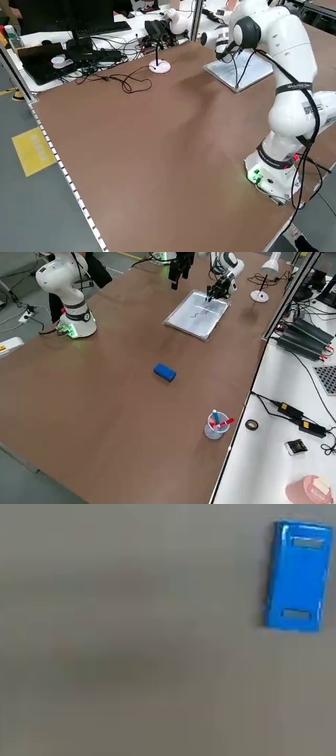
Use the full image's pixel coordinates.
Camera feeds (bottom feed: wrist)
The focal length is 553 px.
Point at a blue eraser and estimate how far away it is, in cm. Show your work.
Position in the image: (299, 577)
Endpoints: (292, 630), (304, 522)
Span in the image = √((304 − 292)² + (630 − 522)²) = 109 px
Real span ≈ 10.8 cm
Depth = focal length × real span ÷ span in the image = 553 × 10.8 ÷ 109 = 54.8 cm
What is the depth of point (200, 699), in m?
0.603
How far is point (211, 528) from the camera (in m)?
0.573
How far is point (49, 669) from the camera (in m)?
0.598
